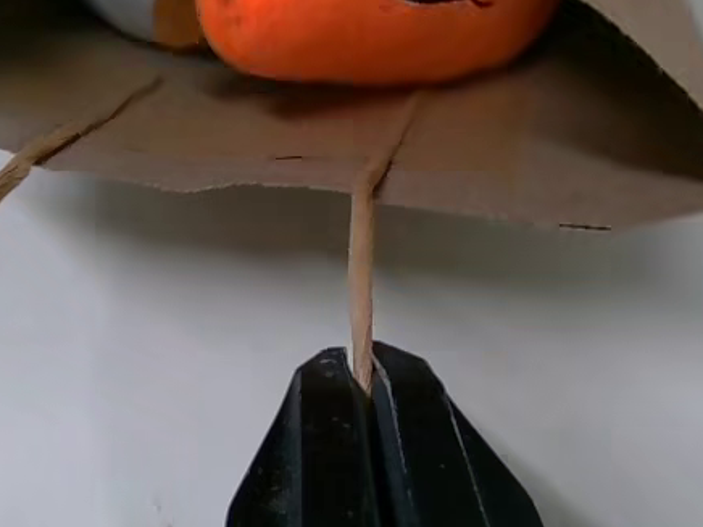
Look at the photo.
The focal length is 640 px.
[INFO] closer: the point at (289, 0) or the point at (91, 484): The point at (289, 0)
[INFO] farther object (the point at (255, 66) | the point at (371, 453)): The point at (255, 66)
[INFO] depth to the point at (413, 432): 2.8 in
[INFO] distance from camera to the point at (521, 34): 6.2 in
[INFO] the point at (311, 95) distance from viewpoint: 6.5 in
